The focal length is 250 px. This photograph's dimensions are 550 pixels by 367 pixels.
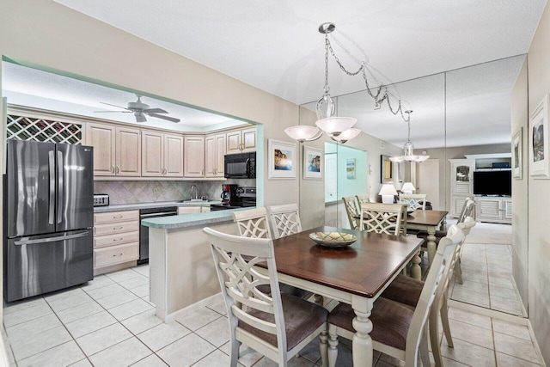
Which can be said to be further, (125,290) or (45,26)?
(125,290)

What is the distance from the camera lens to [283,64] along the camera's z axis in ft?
8.07

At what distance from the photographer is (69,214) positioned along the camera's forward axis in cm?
299

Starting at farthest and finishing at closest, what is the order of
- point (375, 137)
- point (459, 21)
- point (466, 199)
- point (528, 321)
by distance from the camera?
point (375, 137), point (466, 199), point (528, 321), point (459, 21)

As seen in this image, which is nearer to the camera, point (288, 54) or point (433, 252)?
point (288, 54)

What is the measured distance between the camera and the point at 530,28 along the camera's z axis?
1872 millimetres

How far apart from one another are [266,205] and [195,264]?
1.12 meters

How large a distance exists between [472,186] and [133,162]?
4658mm

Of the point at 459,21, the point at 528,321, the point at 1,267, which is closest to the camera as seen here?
the point at 1,267

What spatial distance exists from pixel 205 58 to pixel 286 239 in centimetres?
188

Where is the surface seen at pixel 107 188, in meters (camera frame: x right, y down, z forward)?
(-2.72, 0.08, 4.03)

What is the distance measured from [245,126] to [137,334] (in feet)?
10.4

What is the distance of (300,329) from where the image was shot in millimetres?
1381

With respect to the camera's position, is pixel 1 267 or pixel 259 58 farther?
pixel 259 58

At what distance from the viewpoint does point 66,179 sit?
9.70ft

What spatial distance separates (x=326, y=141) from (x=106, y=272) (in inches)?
150

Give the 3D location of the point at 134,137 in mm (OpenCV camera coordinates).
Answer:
(-2328, -769, 4098)

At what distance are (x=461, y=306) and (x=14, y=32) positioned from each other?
414 cm

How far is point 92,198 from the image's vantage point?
126 inches

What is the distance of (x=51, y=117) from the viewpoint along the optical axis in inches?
132

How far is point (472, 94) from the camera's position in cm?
268

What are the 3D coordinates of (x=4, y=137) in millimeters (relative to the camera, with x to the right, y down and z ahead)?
(-1728, -297, 1581)

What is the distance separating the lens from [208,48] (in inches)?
86.3
